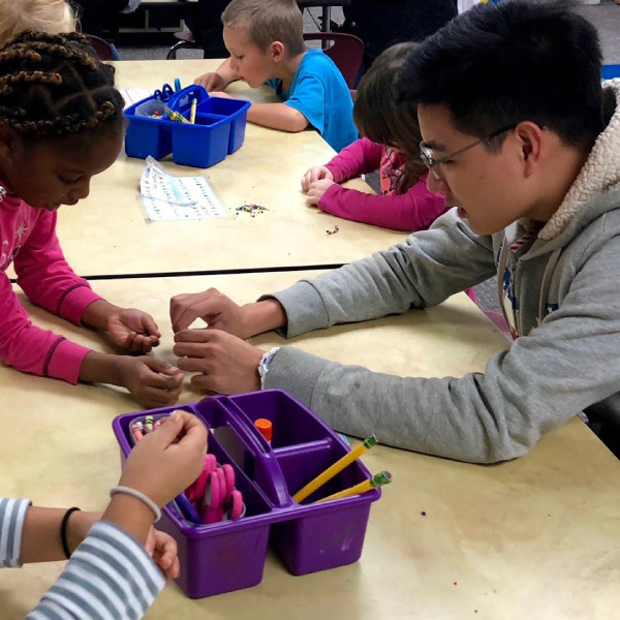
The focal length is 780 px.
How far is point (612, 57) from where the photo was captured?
4973 millimetres

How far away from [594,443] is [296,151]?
48.7 inches

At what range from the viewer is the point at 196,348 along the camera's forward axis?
106 cm

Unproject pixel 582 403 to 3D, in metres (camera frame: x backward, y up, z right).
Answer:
(-0.94, -0.11, 0.33)

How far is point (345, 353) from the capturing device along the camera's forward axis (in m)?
1.16

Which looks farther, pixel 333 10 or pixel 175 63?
pixel 333 10

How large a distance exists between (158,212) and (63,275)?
15.8 inches

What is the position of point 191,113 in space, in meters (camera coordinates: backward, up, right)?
(-1.91, 0.48, -0.29)

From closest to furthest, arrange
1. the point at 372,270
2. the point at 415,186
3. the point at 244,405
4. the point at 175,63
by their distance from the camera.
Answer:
the point at 244,405 < the point at 372,270 < the point at 415,186 < the point at 175,63

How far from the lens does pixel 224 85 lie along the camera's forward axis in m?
2.42

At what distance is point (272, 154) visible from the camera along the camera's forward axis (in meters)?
1.98

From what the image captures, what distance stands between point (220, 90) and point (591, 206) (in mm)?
1635

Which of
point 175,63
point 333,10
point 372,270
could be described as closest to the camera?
point 372,270

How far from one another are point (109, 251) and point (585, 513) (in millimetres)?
934

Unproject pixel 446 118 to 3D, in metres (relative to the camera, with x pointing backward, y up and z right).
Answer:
(-1.02, 0.25, 0.18)

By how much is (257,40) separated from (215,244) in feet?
3.38

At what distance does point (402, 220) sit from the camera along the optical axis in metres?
1.59

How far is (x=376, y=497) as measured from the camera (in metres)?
0.76

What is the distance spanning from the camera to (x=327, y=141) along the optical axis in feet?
7.67

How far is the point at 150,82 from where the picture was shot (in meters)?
2.35

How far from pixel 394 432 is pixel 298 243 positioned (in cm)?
64

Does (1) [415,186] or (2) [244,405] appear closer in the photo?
(2) [244,405]

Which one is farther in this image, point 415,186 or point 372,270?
point 415,186
